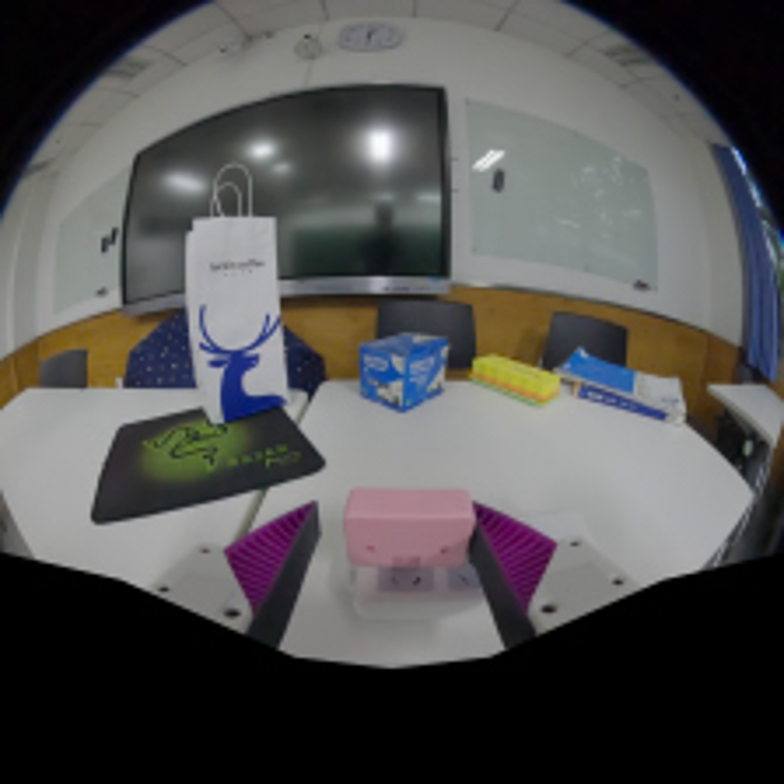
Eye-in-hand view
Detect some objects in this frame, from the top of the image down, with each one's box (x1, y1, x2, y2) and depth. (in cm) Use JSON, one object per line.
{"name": "whiteboard", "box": [466, 102, 658, 290], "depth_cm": 122.7}
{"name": "white paper bag", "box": [186, 164, 287, 424], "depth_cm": 35.3}
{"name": "black chair", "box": [374, 301, 476, 368], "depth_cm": 123.8}
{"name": "black chair", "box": [542, 312, 626, 371], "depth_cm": 124.9}
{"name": "blue box", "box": [360, 332, 448, 413], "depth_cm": 42.1}
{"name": "blue and white package", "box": [556, 346, 686, 424], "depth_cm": 51.4}
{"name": "yellow sponge pack", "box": [469, 354, 560, 406], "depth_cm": 47.8}
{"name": "blue box", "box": [574, 382, 668, 420], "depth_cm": 49.6}
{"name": "black mouse pad", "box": [91, 410, 326, 525], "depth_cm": 28.4}

